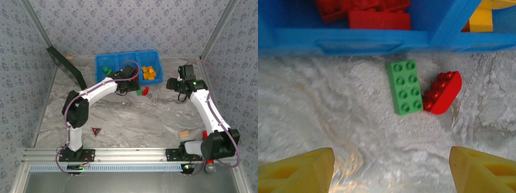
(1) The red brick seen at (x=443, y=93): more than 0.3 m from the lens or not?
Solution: nope
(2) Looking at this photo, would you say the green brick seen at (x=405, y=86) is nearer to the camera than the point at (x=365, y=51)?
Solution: nope
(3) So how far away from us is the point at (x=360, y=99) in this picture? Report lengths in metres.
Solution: 0.19 m
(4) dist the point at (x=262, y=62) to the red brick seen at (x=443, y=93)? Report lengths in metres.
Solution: 0.20 m
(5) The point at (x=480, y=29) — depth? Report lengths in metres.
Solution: 0.20 m
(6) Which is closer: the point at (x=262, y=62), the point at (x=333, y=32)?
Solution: the point at (x=333, y=32)
